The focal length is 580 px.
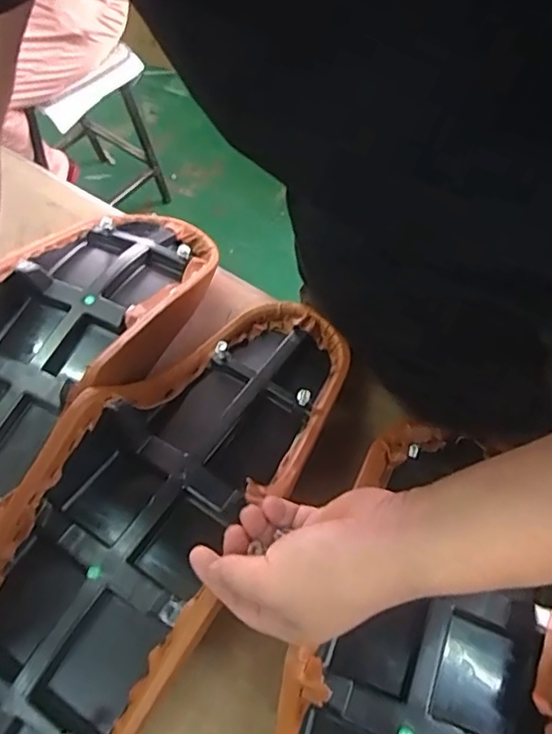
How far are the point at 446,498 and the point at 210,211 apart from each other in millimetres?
1675

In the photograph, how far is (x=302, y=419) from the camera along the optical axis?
542mm

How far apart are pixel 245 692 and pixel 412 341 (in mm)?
308

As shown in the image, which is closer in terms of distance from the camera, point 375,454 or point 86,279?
point 375,454

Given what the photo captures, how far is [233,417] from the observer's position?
0.53 meters

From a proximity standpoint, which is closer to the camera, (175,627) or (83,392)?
(175,627)

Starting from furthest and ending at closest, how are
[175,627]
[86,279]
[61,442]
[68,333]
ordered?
[86,279] → [68,333] → [61,442] → [175,627]

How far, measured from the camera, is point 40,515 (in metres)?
0.44

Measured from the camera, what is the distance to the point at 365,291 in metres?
0.51

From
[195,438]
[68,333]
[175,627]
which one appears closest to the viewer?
[175,627]

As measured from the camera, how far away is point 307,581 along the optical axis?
0.31 metres

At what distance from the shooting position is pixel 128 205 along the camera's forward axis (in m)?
1.75

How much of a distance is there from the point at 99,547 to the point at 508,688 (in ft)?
1.05

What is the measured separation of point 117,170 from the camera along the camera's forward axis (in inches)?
77.20

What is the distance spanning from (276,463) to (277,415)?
0.151 feet

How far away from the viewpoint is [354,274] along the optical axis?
506mm

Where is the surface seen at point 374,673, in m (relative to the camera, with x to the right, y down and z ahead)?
(0.073, 0.226, 0.439)

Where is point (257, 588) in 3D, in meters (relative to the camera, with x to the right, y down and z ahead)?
(-0.010, 0.120, 0.321)

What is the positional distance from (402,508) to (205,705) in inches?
10.59

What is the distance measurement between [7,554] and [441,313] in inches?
15.33

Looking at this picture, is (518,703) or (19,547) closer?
(518,703)

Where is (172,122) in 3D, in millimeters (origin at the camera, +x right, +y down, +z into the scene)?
(-371, -884, 2078)

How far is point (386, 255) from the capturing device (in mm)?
493
